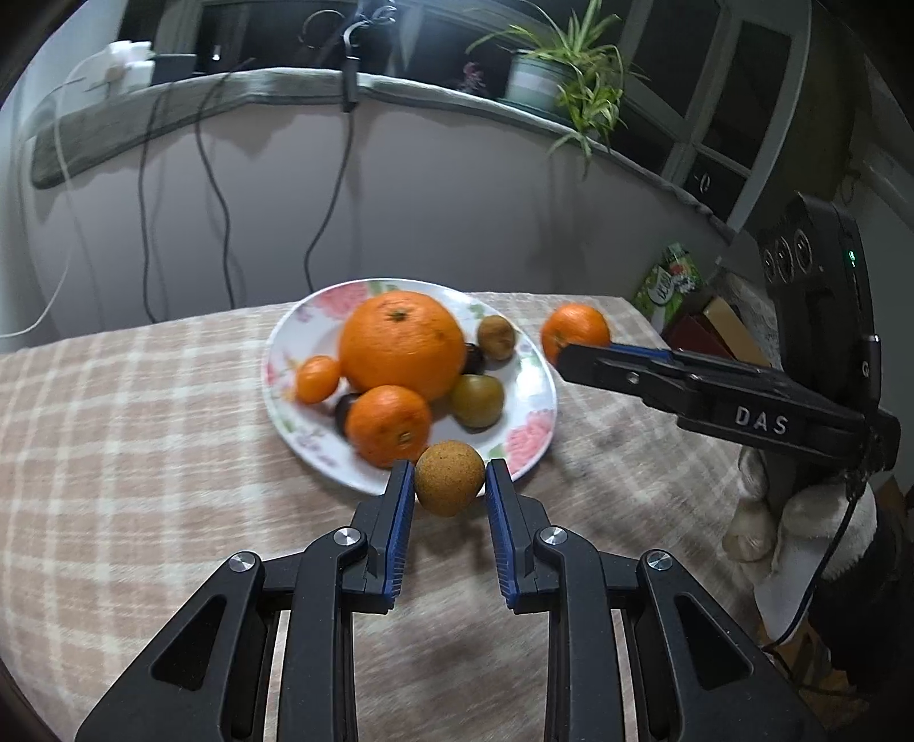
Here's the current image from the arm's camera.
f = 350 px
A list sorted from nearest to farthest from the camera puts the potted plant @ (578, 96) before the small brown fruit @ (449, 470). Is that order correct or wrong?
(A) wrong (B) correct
A
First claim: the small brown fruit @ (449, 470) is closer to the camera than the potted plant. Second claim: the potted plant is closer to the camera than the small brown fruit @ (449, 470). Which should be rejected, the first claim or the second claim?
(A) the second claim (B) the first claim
A
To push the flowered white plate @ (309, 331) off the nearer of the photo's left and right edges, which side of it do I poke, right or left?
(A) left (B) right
B
